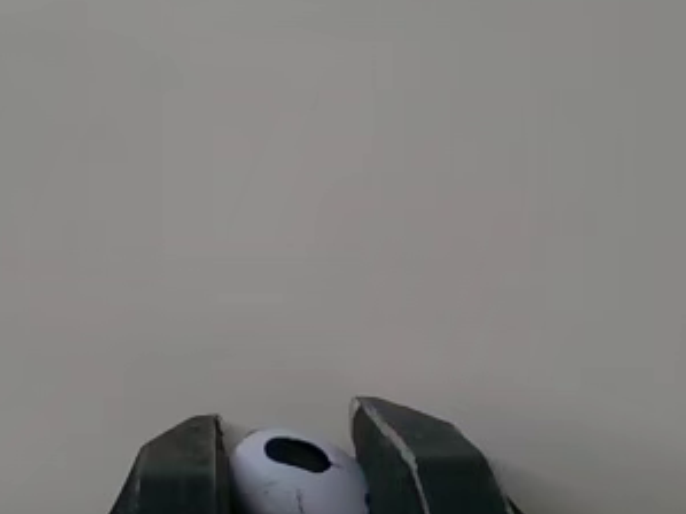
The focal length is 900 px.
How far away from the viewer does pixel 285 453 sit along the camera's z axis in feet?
0.29

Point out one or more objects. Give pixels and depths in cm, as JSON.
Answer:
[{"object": "white earbud", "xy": [301, 496], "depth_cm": 8.4}]

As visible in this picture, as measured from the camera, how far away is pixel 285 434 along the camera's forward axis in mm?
89

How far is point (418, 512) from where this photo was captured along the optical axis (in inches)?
2.83

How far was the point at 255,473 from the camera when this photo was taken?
0.278 ft

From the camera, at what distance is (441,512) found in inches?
2.80
